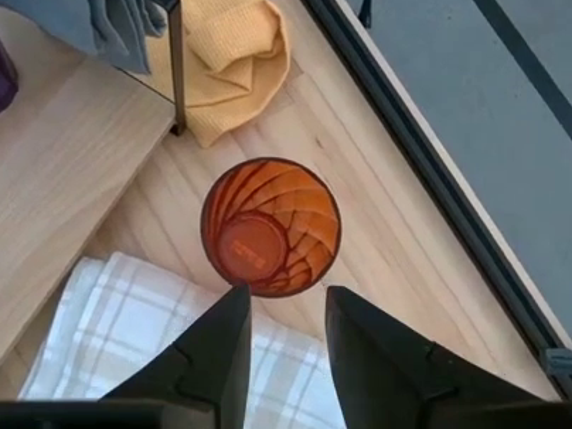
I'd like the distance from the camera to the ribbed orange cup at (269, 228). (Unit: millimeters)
Seen from the camera, the ribbed orange cup at (269, 228) lies at a depth of 396 mm.

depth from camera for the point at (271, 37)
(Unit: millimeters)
The point at (271, 37) appears at a camera distance of 408 mm.

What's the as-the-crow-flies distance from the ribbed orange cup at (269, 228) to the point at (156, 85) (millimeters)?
The distance separating the ribbed orange cup at (269, 228) and the point at (156, 85) is roughly 150 mm.

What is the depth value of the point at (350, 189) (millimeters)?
The range from the camera to the point at (350, 189) is 428 mm.

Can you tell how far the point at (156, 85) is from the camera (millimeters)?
The distance between the camera and the point at (156, 85) comes out to 365 mm.

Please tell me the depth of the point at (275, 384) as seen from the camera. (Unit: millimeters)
Looking through the camera, the point at (275, 384) is about 356 mm away.

